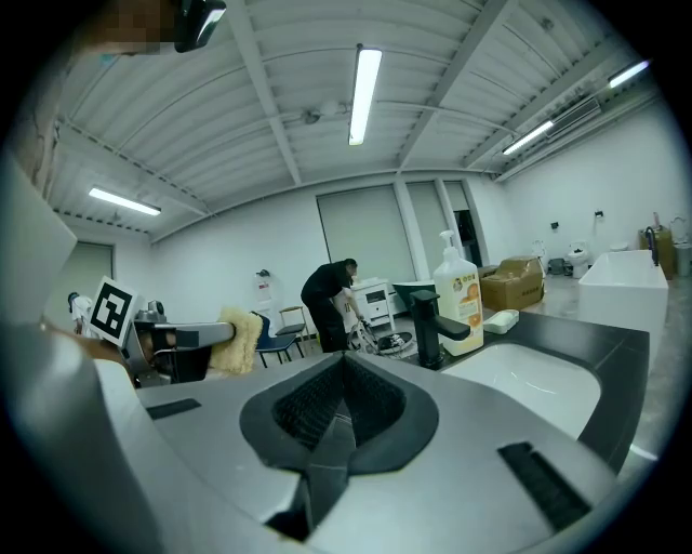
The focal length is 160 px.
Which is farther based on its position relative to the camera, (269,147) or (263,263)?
(263,263)

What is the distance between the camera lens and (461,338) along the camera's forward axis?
0.24 metres

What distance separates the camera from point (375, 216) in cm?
308.1

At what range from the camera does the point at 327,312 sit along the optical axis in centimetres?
178.7

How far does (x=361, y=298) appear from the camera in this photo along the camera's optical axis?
93.51 inches

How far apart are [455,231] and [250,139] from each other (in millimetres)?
3957

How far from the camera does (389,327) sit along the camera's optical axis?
2492mm

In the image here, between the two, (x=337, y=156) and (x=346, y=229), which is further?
(x=346, y=229)

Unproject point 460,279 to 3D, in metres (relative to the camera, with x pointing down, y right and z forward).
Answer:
(0.010, 0.263, 0.329)

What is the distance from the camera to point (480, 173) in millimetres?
3078

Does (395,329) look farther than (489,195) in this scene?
No

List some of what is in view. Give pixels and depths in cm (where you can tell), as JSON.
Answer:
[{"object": "dark tabletop", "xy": [616, 358]}, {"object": "pump bottle", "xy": [460, 298], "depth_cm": 32.9}, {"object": "black faucet", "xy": [433, 319], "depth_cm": 33.2}]

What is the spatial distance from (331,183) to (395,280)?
89.33 inches

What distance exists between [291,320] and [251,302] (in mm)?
928

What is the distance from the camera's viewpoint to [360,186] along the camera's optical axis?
3.01 metres

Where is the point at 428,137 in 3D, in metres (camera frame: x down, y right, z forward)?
(-2.360, 1.440, 2.136)

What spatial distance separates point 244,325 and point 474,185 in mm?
4899

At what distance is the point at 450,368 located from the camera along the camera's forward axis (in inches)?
12.47
